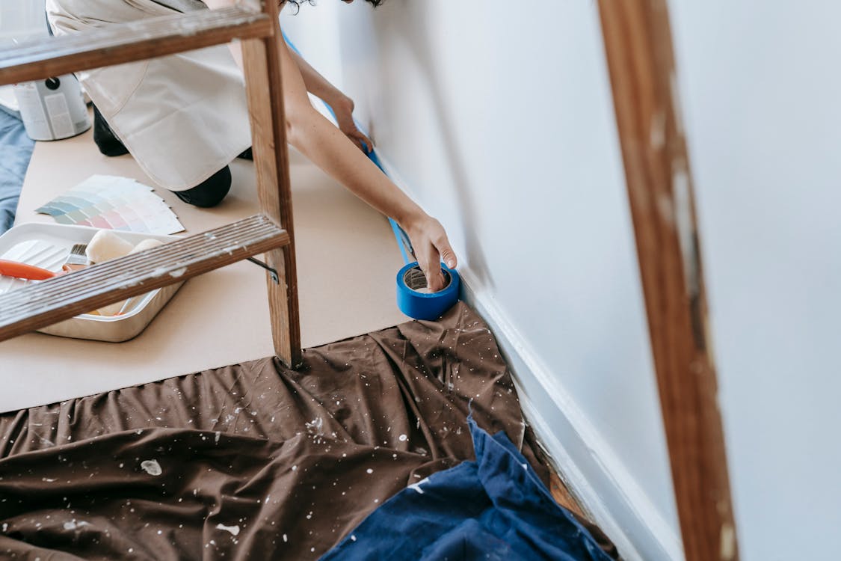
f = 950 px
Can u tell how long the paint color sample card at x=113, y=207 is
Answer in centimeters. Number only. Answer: 28
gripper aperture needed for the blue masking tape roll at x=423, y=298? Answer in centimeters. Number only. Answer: 10
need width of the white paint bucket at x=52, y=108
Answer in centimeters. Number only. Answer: 18
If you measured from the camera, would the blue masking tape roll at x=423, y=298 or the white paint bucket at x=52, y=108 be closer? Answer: blue masking tape roll
